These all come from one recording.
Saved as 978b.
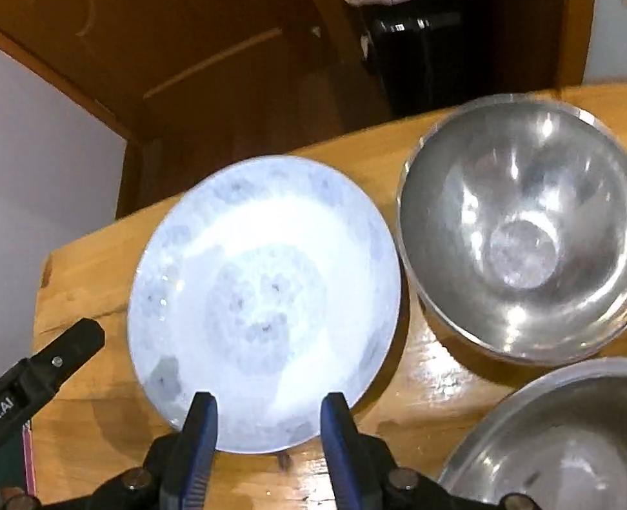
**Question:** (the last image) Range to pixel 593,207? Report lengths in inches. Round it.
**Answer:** 6 inches

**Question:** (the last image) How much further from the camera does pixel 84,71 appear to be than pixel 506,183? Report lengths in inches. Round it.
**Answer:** 35 inches

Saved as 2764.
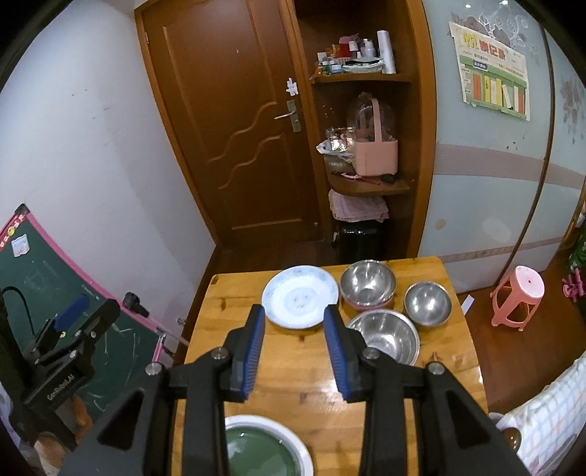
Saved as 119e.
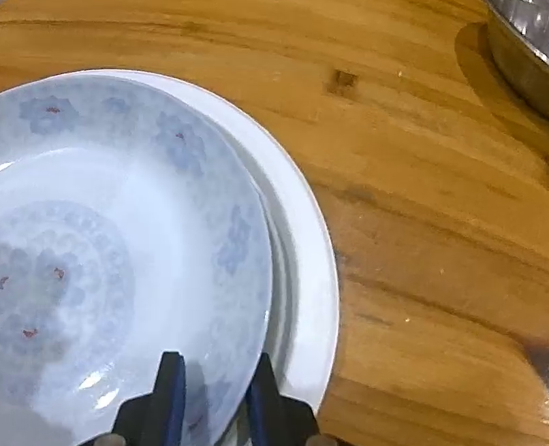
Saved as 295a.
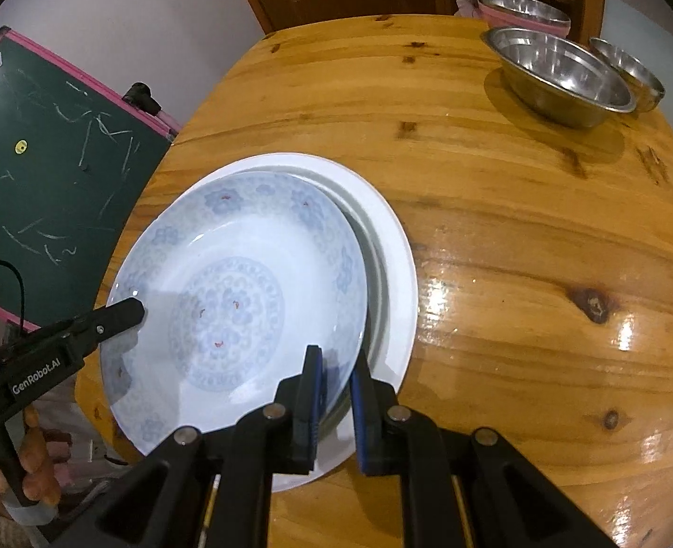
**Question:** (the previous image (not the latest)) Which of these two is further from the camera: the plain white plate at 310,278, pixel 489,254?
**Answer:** pixel 489,254

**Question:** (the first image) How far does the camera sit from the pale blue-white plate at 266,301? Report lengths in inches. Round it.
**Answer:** 9 inches

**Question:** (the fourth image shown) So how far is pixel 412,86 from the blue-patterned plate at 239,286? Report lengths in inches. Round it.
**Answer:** 9 inches

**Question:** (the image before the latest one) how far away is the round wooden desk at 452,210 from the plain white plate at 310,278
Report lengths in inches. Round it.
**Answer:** 3 inches

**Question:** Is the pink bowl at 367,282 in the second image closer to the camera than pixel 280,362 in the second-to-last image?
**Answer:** no

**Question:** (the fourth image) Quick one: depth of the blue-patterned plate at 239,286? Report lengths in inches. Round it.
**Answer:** 6 inches

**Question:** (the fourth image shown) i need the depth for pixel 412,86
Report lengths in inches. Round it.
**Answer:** 9 inches

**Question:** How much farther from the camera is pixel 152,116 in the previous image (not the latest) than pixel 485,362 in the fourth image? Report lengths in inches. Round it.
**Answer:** 1 inch

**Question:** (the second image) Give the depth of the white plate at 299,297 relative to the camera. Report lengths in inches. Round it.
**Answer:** 21 inches

